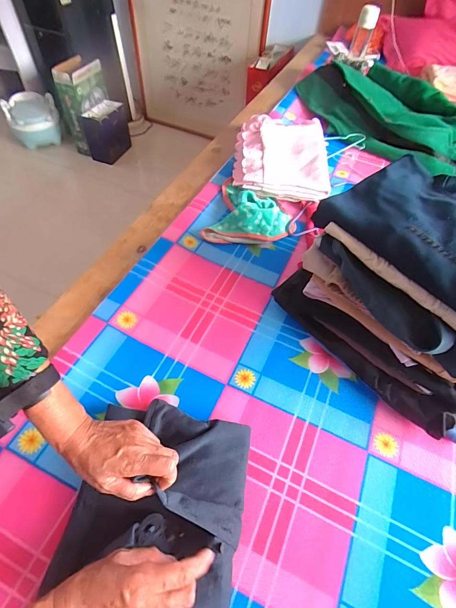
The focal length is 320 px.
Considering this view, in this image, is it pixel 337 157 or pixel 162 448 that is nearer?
pixel 162 448

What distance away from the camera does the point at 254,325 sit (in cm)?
63.7

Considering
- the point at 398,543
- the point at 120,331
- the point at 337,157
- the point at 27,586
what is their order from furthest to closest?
the point at 337,157 → the point at 120,331 → the point at 398,543 → the point at 27,586

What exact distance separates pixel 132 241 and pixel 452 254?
1.989ft

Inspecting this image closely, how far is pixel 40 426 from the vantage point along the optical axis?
1.205 ft

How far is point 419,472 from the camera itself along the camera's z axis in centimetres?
49.9

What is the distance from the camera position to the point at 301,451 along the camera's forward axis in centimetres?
50.8

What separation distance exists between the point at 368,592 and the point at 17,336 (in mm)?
531

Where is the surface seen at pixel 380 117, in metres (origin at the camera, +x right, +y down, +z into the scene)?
(0.536, -0.657, 1.135)

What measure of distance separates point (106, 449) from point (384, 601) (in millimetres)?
400

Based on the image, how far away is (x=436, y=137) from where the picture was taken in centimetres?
93.6

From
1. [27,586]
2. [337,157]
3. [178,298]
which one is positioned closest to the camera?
[27,586]

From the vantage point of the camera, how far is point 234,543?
16.06 inches

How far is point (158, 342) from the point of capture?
60.0 cm

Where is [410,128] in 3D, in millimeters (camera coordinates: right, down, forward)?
(537, -518, 951)

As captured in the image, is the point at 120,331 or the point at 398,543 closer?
the point at 398,543

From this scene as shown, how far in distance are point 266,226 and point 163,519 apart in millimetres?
601

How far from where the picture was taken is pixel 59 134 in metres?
1.97

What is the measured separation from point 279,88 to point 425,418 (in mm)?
1199

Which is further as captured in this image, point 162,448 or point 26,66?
point 26,66

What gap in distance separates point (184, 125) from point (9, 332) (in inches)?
94.13

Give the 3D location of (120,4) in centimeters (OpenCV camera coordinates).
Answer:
(-65.2, -181.5, 195.7)

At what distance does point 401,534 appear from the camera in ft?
1.48
